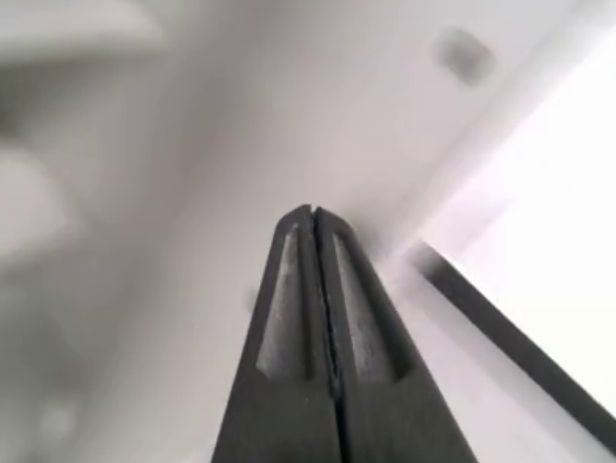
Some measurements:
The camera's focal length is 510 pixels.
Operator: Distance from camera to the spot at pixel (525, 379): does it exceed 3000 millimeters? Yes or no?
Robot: no
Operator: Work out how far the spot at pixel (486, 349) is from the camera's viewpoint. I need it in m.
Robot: 1.085 meters
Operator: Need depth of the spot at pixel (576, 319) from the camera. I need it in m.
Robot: 0.994 meters
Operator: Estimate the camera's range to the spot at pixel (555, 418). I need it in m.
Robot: 1.053 meters
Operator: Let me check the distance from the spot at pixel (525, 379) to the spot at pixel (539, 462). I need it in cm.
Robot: 16.2 centimeters
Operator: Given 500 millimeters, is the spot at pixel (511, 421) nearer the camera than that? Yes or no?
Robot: no
